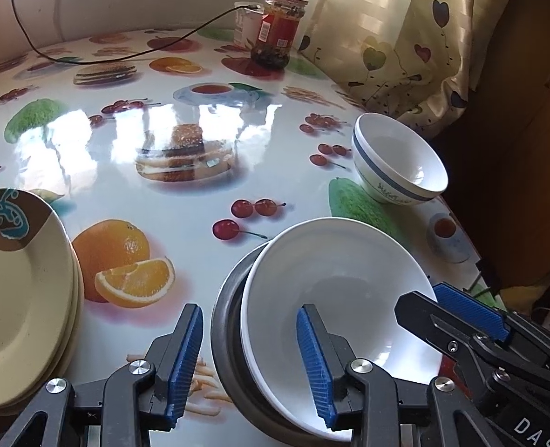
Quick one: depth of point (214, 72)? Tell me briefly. 37.0 cm or so.
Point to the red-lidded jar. (279, 30)
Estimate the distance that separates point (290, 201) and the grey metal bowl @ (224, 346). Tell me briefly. Around 15.2 cm.
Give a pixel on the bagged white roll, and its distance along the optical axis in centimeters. I don't see the bagged white roll anywhere in the frame.
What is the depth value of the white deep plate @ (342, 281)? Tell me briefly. It's about 15.0 cm away.
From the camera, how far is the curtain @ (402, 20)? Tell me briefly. 42.4 cm or so.
